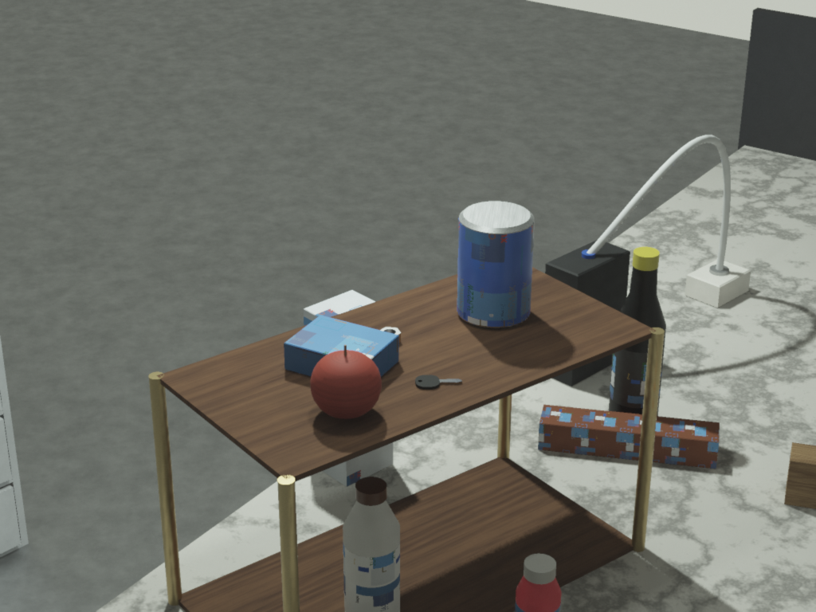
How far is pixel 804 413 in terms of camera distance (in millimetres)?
1851

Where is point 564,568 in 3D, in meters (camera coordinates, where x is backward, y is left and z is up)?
(-1.559, -0.163, -0.274)

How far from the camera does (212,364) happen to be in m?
1.418

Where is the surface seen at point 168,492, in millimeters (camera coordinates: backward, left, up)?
(-1450, 232, -180)

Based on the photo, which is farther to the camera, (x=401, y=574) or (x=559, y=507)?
(x=559, y=507)

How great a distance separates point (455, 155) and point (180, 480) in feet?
6.530

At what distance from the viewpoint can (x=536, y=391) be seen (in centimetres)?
189.7

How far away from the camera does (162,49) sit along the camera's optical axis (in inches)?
229.69

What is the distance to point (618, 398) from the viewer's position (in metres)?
1.788

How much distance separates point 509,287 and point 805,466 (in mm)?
432

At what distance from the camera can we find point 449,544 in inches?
62.81

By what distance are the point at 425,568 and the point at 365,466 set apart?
0.191 meters

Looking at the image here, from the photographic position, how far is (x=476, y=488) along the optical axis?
169.0 cm

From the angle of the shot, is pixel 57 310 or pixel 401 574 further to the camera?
pixel 57 310

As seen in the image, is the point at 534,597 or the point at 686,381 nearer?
the point at 534,597

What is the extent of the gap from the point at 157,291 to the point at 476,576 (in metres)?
2.524

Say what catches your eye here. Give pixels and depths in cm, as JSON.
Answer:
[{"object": "bottle", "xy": [539, 586], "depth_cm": 139.3}]

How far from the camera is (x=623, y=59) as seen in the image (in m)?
5.742
